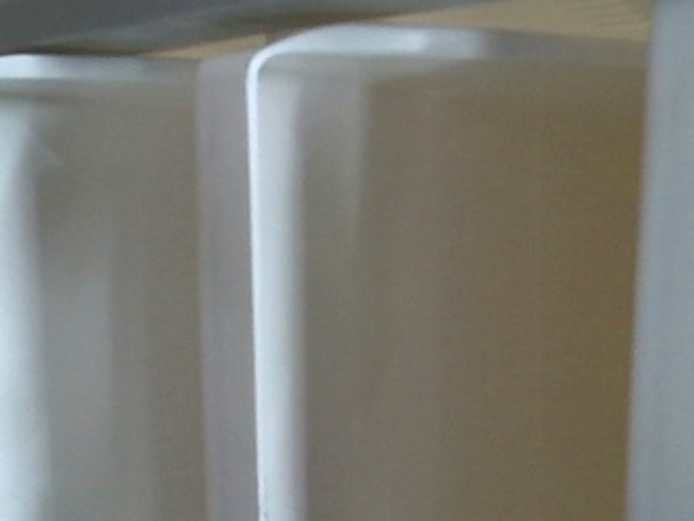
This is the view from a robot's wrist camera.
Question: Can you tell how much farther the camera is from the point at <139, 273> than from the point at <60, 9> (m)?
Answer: 0.030 m

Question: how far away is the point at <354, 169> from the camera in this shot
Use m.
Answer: 0.153 m

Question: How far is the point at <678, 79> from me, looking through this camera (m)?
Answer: 0.100 m

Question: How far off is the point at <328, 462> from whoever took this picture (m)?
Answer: 0.155 m

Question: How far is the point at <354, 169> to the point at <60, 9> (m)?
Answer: 0.065 m

